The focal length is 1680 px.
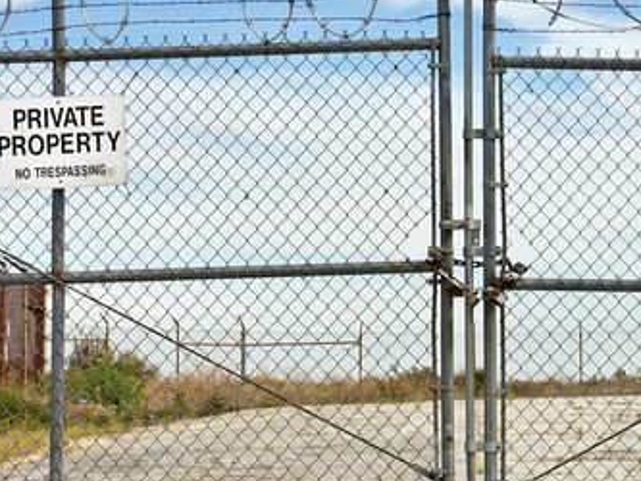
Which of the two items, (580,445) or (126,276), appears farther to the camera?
(580,445)

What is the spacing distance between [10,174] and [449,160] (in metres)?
2.21

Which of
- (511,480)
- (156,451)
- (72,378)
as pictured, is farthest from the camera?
(72,378)

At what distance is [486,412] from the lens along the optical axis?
8.14m

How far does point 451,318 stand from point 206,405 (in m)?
13.3

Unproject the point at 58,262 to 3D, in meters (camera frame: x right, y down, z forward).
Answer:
(-1.28, 0.11, 8.37)

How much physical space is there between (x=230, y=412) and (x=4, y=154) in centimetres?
1345

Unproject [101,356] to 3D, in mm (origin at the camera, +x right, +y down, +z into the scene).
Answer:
(-2732, 1453, 21349)

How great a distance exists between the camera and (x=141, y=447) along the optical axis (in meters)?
15.5

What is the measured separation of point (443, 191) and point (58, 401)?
217 centimetres

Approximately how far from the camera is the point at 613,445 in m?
16.4

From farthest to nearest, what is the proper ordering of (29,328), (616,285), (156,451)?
(29,328) > (156,451) > (616,285)

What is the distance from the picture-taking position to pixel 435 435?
330 inches

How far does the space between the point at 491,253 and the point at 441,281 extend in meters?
0.28

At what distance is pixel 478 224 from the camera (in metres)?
8.11

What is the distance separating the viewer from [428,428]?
64.9 feet

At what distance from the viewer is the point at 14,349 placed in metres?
26.4

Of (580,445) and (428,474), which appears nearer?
(428,474)

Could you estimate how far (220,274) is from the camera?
320 inches

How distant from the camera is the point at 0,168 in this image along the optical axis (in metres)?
8.55

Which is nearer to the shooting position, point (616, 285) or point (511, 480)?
point (616, 285)

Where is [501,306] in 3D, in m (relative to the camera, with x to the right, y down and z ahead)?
(0.88, 0.32, 8.11)

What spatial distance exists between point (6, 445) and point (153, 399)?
5.35 metres
